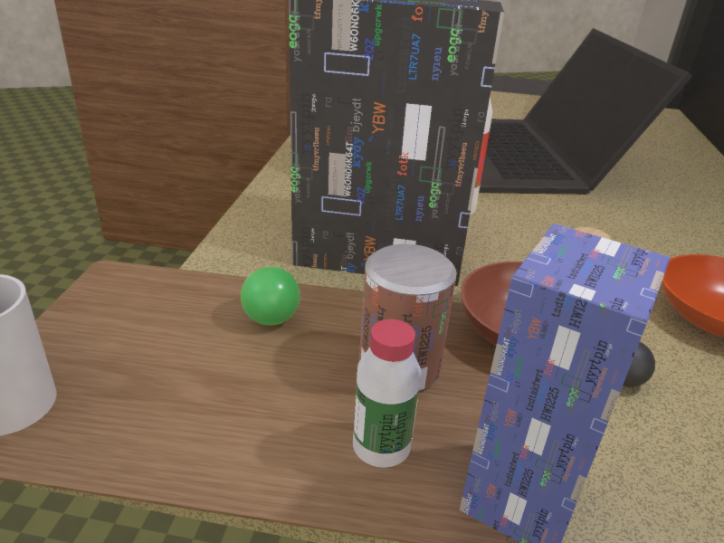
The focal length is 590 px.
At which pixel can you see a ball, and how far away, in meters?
(270, 296), 0.542 meters

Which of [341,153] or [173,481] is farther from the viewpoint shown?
[341,153]

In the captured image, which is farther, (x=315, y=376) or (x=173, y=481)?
(x=315, y=376)

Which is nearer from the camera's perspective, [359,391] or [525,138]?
[359,391]

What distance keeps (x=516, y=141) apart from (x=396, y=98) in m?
0.537

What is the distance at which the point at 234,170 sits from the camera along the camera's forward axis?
1.786 metres

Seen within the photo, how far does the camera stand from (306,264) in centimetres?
67.4

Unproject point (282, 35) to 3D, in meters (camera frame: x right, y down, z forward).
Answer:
(-0.208, -0.621, 1.554)

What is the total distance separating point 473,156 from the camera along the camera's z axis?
0.578 m

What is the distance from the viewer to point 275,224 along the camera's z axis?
75.8cm

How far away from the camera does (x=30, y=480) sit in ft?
1.362

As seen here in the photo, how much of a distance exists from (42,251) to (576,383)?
199.1 cm

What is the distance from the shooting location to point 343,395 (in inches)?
19.74

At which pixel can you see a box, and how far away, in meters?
(557, 378), 0.321 meters

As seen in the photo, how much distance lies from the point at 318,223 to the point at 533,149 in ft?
1.710

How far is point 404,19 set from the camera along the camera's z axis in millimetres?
522

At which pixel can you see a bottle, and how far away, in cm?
(386,395), 40.2 cm

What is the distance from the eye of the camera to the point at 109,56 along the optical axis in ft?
5.465

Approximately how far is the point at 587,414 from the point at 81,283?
51.7 centimetres

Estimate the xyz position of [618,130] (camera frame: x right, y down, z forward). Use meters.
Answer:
(0.382, -0.210, 0.879)
